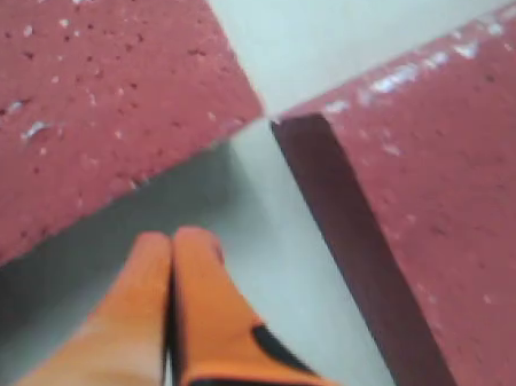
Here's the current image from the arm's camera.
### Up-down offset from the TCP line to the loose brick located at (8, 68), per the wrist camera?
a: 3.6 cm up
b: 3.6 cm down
a

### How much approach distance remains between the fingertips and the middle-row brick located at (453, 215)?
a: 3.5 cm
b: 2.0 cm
a

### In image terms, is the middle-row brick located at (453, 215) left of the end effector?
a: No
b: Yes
a

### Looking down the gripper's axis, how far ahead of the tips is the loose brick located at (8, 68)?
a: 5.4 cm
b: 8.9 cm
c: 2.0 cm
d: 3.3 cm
d

